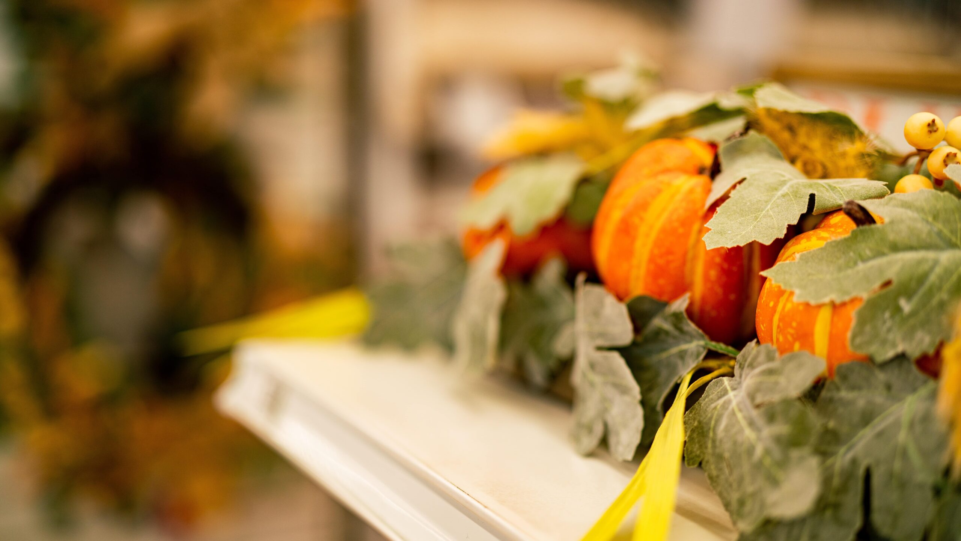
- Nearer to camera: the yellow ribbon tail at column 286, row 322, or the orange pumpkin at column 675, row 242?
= orange pumpkin
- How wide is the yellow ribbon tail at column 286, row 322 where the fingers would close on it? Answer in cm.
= 1.8
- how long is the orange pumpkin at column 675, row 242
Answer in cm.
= 8.2
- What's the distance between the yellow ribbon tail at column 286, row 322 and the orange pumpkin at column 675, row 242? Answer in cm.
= 25.9
